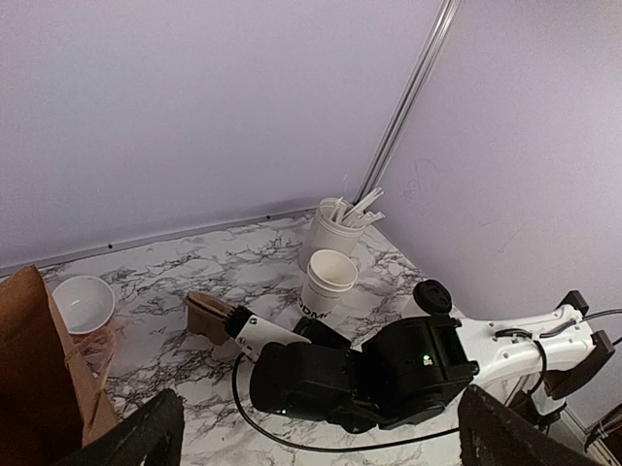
Report fingertip-to-brown paper bag at 56,413 range. Report lengths in millimetres. Leave out the unit.

412

